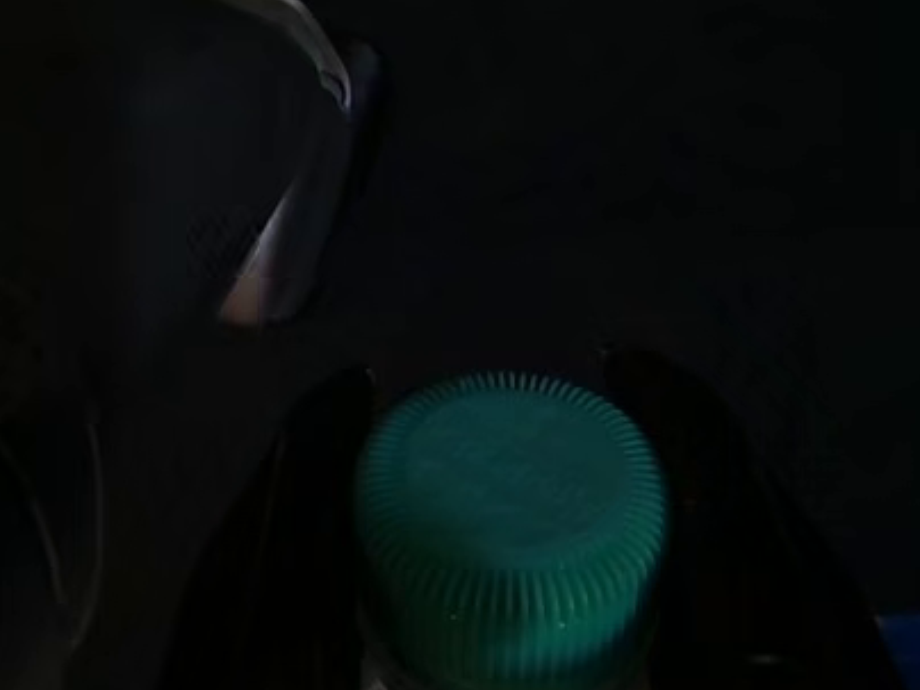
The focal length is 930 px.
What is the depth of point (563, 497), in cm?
7.3
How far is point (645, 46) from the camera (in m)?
0.593
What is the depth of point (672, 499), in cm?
7.4
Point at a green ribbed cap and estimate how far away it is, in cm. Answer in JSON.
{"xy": [508, 490], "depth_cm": 7.3}
